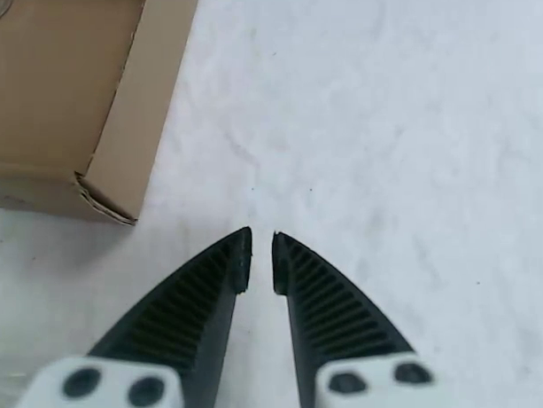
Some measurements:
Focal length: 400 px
Quick one: depth of the surface at (474, 122)?
Around 8.1 in

What is the distance between the camera and the surface at (412, 288)?
Around 7.0 in

Range to the surface at (108, 98)?
Around 8.8 in

